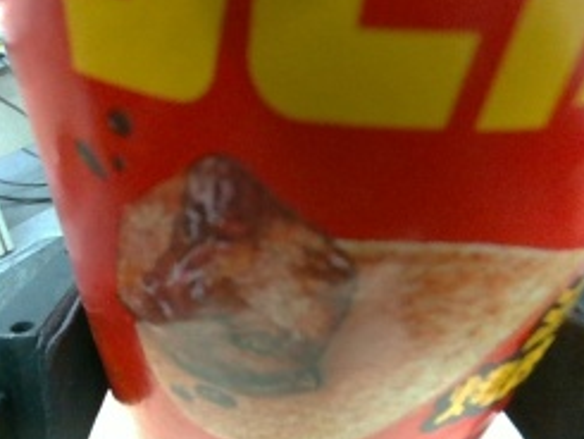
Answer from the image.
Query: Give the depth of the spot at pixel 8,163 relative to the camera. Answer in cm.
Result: 216.1
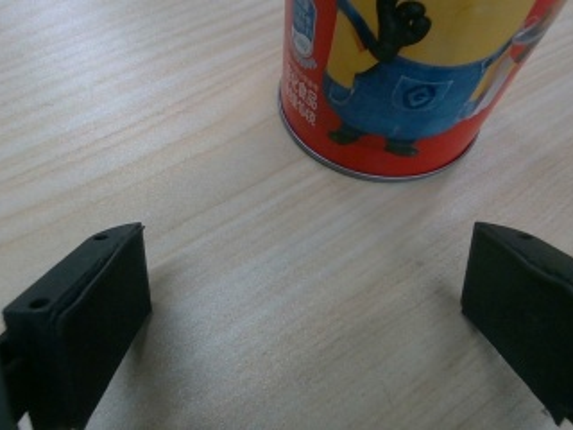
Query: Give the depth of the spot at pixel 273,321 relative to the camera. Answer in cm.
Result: 10.0
